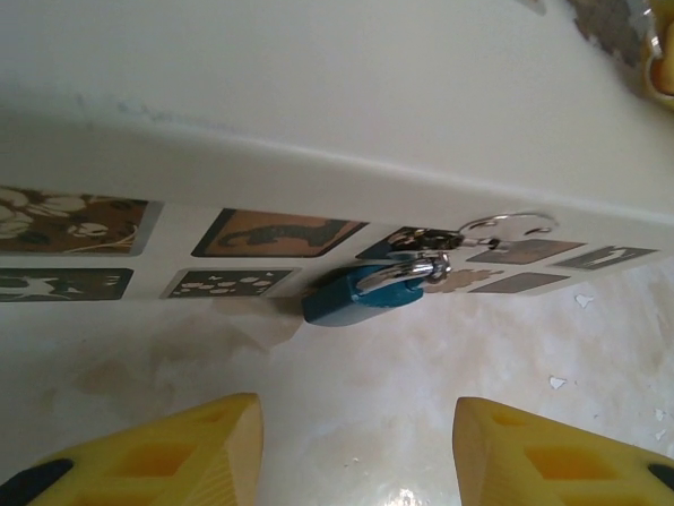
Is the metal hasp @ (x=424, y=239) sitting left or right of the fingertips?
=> Right.
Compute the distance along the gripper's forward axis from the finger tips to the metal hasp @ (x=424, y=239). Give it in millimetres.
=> ~19 mm.
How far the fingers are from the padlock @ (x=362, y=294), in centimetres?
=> ~2.9 cm.
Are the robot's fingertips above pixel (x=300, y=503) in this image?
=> Yes.
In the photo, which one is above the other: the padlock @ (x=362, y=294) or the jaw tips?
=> The padlock @ (x=362, y=294).
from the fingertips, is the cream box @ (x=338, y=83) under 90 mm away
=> Yes.
